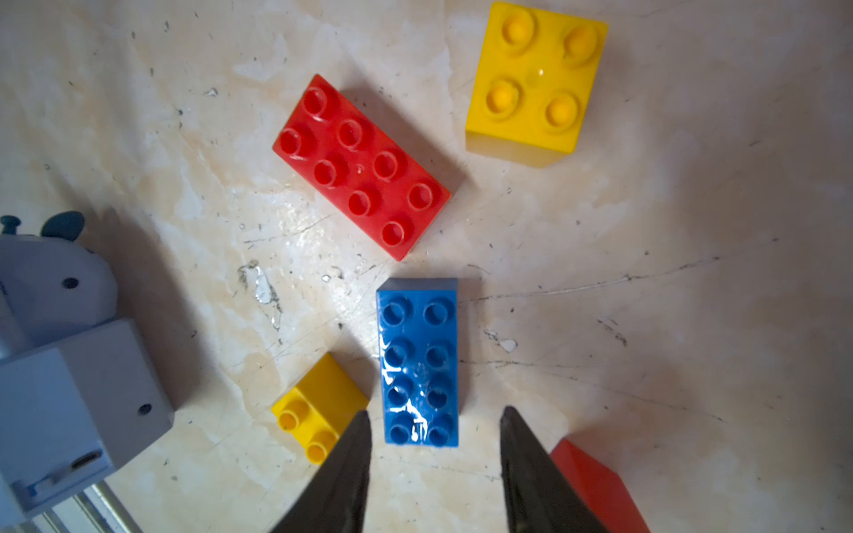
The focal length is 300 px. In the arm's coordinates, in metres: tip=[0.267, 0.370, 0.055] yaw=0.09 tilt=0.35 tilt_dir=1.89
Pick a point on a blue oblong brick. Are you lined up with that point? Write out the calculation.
Blue oblong brick: pixel (418, 365)
Going straight down, the gripper lands at: (436, 390)
Offset right in the picture ≈ -0.007 m
Offset up in the picture ≈ 0.009 m
Picture right, in the arm's axes = (cos(yaw), sin(yaw)) = (cos(0.09), sin(0.09)) = (0.996, 0.090)
Picture up, in the arm's axes = (-sin(yaw), cos(yaw)) = (-0.090, 0.996)
Move = offset right × picture right + offset up × picture up = -0.007 × (0.996, 0.090) + 0.009 × (-0.090, 0.996) = (-0.008, 0.008) m
Target = tip + move = (0.267, 0.370) + (-0.008, 0.008) = (0.259, 0.378) m
Length of the move = √((-0.008)² + 0.008²) = 0.011 m
Lined up (within 0.02 m)? 0.011 < 0.02, so yes
